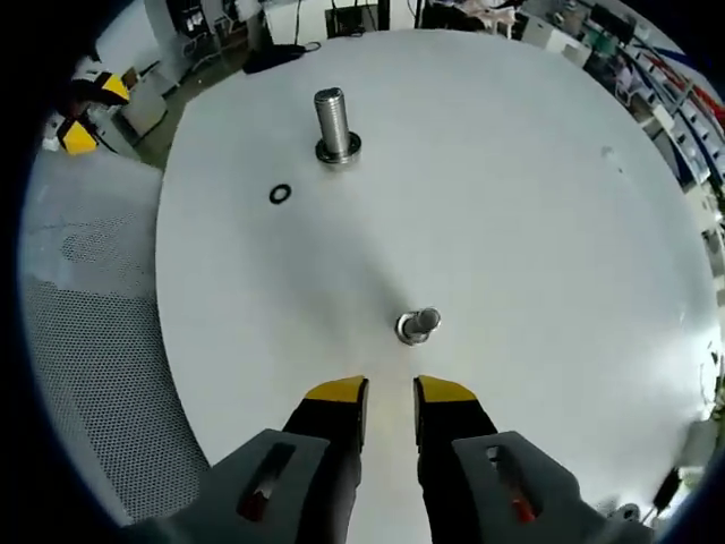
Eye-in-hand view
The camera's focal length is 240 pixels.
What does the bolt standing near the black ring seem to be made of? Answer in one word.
Metal
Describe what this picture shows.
A gripper with yellow-tipped fingers is over a white table holding two metal bolts and a small black ring, with a cluttered room in the background.
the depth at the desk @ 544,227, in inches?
Somewhere near 6.5in.
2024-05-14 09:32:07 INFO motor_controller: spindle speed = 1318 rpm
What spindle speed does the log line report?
The log line reports a spindle speed of 1318 rpm.
